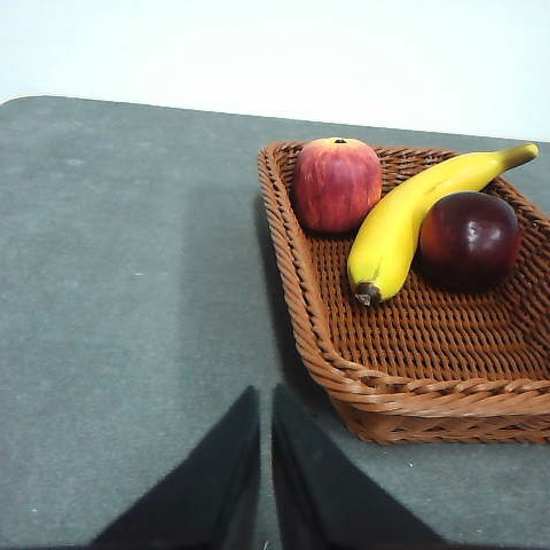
Question: Provide the 3D position vector of the banana in the camera's frame, axes x right, y down, z forward, in m.
Answer: (0.078, -0.022, 0.338)

Question: Relative to the camera, where is the red apple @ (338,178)? Axes are x right, y down, z forward; units are m.
Answer: (0.052, -0.070, 0.376)

